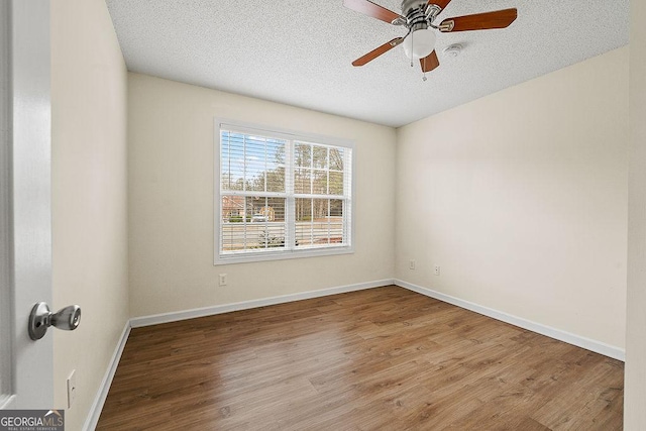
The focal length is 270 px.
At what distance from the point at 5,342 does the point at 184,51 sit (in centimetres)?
258

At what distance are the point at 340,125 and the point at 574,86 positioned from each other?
251cm

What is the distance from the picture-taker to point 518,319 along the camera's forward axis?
2871 mm

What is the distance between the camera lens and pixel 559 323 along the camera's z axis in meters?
2.58

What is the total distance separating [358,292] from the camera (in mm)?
3988

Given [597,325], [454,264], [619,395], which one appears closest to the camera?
[619,395]

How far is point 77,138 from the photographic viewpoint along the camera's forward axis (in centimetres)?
129

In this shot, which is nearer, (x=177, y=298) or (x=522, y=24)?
(x=522, y=24)

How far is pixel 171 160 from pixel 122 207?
2.29 ft

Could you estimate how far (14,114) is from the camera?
19.2 inches

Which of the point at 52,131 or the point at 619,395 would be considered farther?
the point at 619,395

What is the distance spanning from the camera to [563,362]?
2180 mm

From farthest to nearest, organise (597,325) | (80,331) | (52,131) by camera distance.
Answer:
(597,325)
(80,331)
(52,131)

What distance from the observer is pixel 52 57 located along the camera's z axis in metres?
1.02

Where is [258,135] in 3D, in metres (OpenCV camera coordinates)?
(-0.79, -0.98, 3.33)

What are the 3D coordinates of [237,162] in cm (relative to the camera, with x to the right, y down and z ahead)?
(-102, -64, 323)

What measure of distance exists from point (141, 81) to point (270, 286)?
2.62m

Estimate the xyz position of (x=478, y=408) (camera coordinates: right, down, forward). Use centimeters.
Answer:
(96, 119, 167)

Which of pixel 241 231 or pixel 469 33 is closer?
pixel 469 33

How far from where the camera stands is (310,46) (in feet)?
7.40

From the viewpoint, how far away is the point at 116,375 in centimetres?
194

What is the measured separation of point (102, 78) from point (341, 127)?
2.81 meters

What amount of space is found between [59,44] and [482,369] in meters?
3.11
